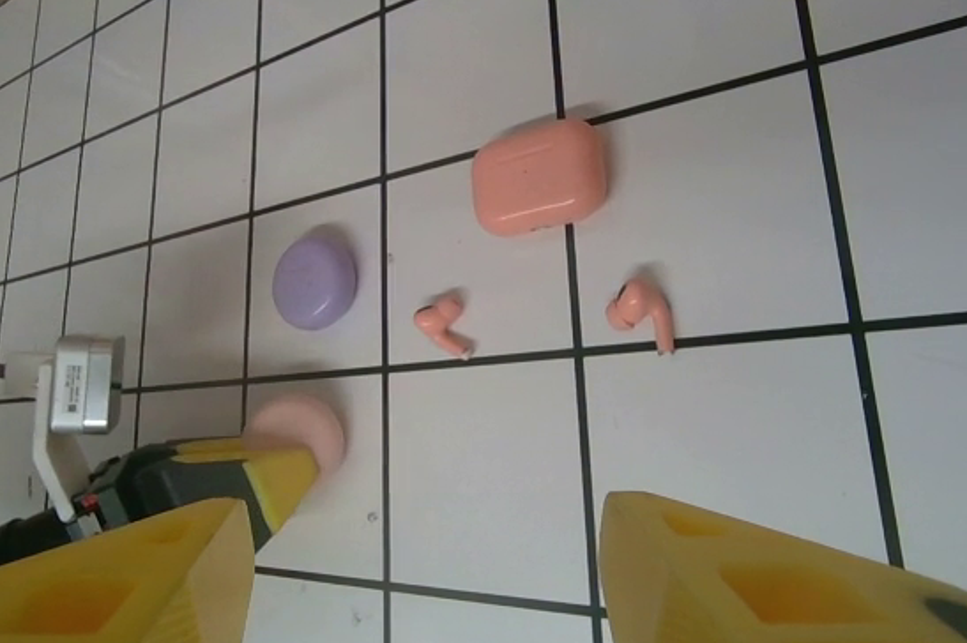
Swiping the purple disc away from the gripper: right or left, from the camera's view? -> Left.
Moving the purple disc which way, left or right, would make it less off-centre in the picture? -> Right.
